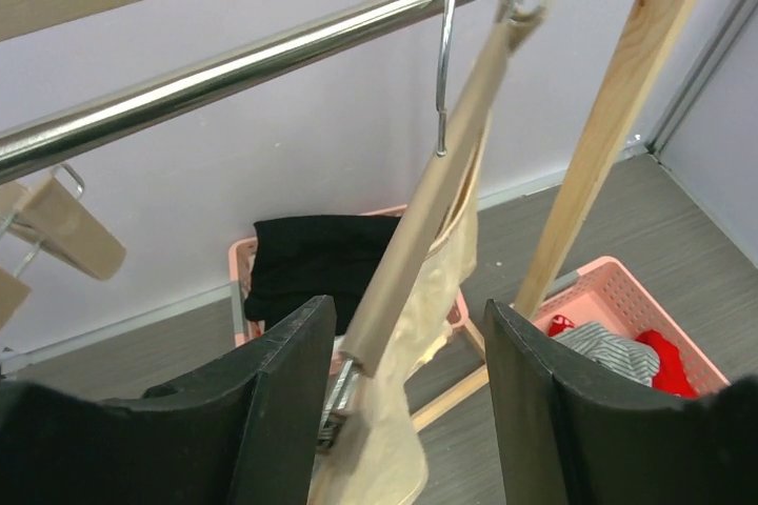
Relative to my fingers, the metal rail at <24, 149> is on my left.
